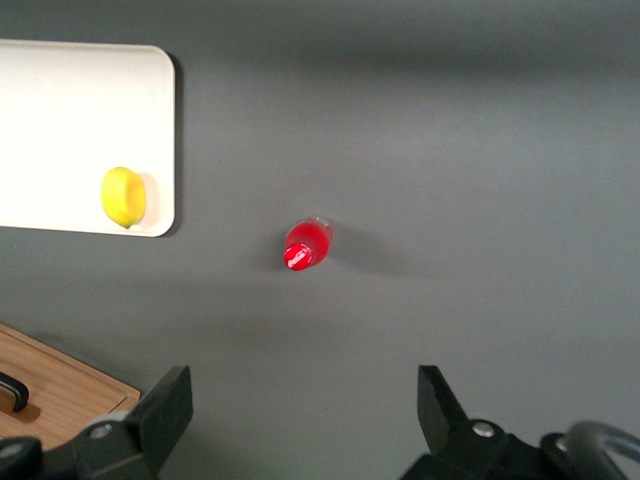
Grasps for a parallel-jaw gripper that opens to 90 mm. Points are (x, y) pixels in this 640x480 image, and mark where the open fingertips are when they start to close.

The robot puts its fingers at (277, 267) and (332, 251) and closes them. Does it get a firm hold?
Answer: Yes

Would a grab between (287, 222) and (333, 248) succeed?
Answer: No

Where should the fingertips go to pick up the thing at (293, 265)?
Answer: [[273, 251], [331, 247]]

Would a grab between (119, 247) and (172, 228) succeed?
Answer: No

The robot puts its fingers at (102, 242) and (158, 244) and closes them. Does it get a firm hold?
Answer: No

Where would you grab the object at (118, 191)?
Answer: [[97, 197], [154, 197]]

